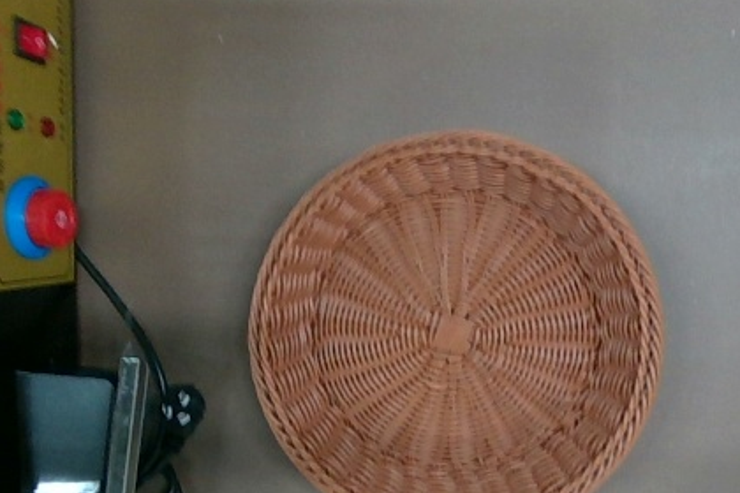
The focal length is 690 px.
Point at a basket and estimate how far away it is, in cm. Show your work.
Pixel: (457, 312)
Endpoints: (251, 336), (661, 336)
Span in the image = 661 - 251 = 410 px
Real span ≈ 28.7 cm
Distance from the camera = focal length × real span / span in the image = 690 × 28.7 / 410 = 48.3 cm
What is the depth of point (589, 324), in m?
0.51
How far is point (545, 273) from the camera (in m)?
0.50
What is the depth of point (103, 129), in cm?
53.0
